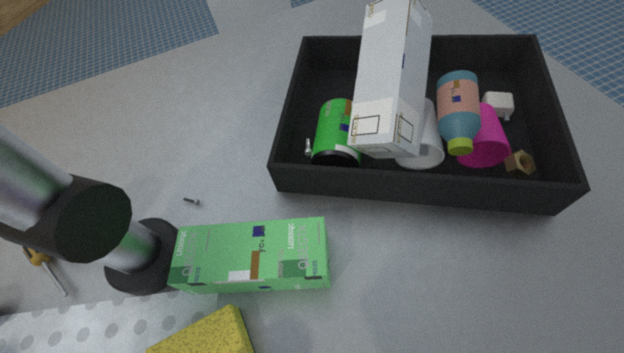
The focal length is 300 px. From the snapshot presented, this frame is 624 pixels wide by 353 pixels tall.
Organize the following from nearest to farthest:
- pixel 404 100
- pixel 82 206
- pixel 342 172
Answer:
pixel 82 206 → pixel 404 100 → pixel 342 172

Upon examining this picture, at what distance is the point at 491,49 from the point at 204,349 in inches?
25.13

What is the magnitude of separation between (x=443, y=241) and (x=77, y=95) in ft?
2.65

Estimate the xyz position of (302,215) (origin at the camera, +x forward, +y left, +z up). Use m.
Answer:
(0.460, 0.014, -0.060)

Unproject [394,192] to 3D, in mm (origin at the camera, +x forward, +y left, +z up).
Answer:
(429, -118, -23)

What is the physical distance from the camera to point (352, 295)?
39.2 cm

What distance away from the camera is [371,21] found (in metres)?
0.42

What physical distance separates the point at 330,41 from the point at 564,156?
0.41m

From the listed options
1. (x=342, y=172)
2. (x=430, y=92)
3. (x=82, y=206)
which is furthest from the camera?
(x=430, y=92)

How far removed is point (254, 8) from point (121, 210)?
1.52 metres

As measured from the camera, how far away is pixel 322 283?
0.38 metres

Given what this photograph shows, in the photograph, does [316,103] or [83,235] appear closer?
[83,235]

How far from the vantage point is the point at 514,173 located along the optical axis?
0.41 m

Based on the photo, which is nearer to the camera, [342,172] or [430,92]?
[342,172]

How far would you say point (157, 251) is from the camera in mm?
409

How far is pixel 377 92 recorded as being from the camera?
1.275ft

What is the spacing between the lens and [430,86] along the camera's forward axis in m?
0.57

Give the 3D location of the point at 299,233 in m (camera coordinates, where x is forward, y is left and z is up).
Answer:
(0.372, 0.015, -0.071)

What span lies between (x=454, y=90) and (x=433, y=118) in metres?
0.05

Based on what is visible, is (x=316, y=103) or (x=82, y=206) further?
(x=316, y=103)

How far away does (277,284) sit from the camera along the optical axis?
37.4cm

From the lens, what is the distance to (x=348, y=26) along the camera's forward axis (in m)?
0.70

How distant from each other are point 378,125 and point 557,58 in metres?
1.86
